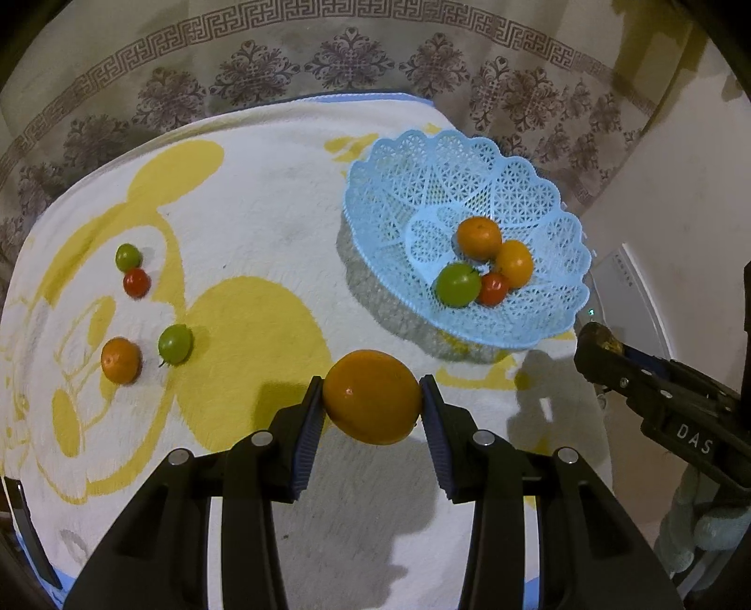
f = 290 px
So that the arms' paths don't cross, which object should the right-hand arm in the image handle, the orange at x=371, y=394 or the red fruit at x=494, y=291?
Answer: The red fruit.
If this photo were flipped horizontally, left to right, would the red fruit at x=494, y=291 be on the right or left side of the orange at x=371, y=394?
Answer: Left.
